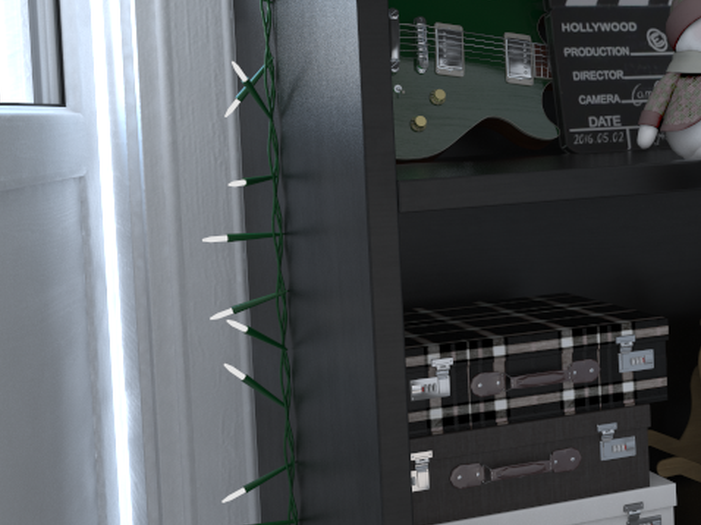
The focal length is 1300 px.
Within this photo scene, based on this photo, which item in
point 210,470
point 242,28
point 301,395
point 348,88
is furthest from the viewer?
point 210,470

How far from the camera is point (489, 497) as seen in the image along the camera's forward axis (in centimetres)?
91

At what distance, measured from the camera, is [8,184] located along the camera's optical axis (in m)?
0.96

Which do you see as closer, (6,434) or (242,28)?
(6,434)

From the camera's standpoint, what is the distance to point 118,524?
1.24 metres

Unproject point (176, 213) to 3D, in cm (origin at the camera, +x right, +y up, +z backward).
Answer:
(-14, 4, -109)

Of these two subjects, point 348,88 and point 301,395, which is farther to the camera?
point 301,395

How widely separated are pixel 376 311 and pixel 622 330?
248mm

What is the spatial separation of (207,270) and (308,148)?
26cm

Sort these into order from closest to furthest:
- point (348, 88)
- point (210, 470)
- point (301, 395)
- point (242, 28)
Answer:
point (348, 88) < point (301, 395) < point (242, 28) < point (210, 470)

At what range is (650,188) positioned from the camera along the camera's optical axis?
31.9 inches

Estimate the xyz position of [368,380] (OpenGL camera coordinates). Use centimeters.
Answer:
(1, -7, -78)

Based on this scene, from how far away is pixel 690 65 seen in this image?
2.70 feet

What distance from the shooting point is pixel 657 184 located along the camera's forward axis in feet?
2.67

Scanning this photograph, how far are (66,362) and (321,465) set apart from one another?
0.99ft

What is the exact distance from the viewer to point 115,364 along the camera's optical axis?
125cm

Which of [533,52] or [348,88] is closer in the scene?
[348,88]

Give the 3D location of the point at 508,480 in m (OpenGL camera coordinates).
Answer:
(0.11, -0.15, -0.92)

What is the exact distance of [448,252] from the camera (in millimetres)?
1135

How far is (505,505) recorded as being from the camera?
92 centimetres

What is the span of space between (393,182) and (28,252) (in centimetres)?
37

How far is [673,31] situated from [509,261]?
36 cm

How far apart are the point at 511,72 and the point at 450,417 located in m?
0.31
